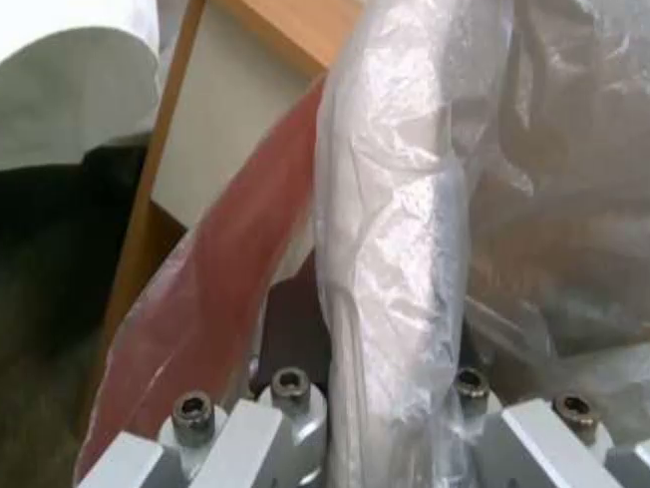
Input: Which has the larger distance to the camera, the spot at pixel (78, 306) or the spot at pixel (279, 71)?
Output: The spot at pixel (78, 306).
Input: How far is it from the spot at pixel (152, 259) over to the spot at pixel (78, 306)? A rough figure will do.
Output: 24 centimetres.
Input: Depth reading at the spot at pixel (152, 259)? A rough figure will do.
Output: 49 centimetres.
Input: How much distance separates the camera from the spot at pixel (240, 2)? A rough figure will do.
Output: 36 centimetres.
